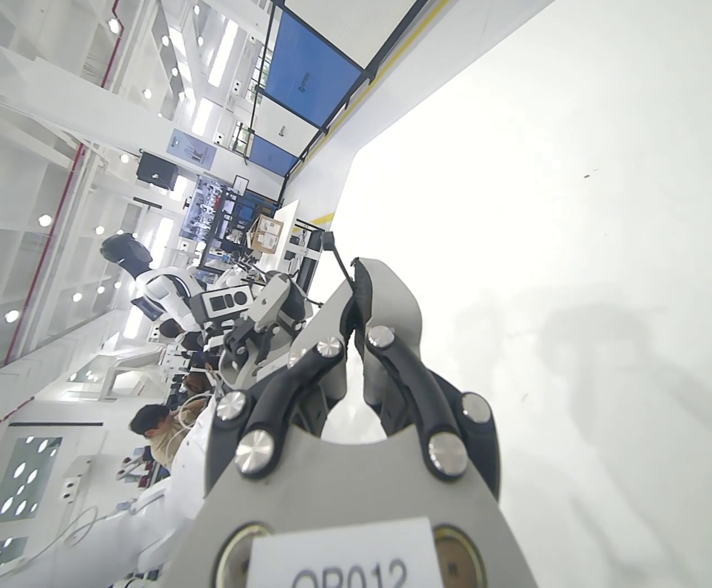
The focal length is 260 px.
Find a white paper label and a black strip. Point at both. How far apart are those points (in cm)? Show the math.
White paper label: pixel (394, 554), depth ≈ 4.3 cm
Black strip: pixel (82, 425), depth ≈ 399.3 cm
Gap across the image ≈ 509.7 cm
Depth gap = 399.3 - 4.3 = 395.0 cm
Distance = √(gap across the image² + depth gap²) = √(509.7² + 395.0²) = 644.8 cm
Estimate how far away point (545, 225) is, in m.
0.217
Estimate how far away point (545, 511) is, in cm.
16.3
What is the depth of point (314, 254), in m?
1.738
